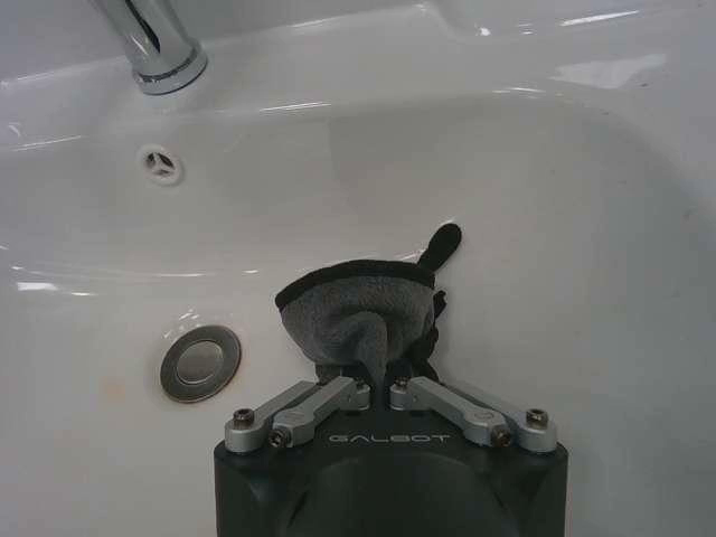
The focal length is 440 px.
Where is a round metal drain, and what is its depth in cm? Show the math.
Location: (199, 364)
Edges: (161, 383), (239, 344)
Apparent size = √((239 − 161)² + (383 − 344)²) = 87 px
Real size ≈ 6.0 cm
Distance from the camera = focal length × real size ÷ apparent size = 440 × 6.0 ÷ 87 = 30.3 cm
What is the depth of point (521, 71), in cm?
22.3
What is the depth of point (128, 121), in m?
0.280
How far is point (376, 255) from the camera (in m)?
0.293
